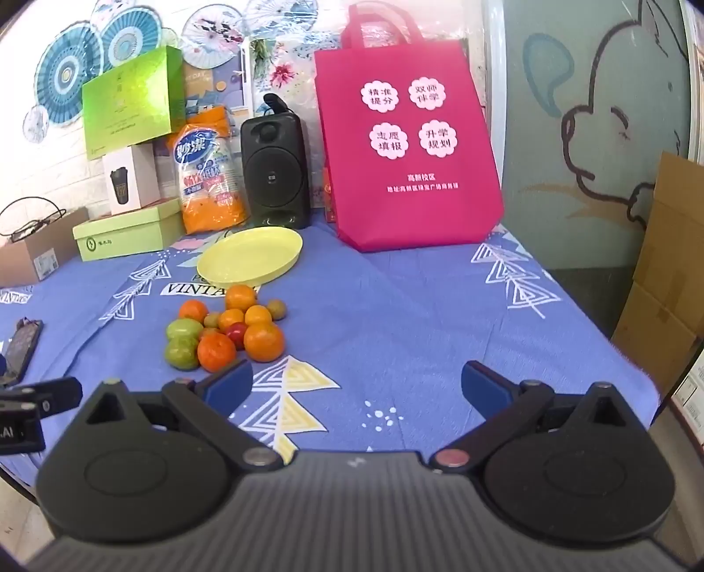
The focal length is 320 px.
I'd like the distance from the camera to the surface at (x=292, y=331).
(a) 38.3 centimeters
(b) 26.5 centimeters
a

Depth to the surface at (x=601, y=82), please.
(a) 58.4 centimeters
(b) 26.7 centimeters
a

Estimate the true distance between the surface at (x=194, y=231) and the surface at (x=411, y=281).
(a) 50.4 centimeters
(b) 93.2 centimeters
a

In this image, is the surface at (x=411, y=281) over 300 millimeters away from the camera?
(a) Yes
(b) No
a

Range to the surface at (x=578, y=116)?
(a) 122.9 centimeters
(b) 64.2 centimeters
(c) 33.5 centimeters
b

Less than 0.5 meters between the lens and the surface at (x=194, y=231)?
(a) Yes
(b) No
b

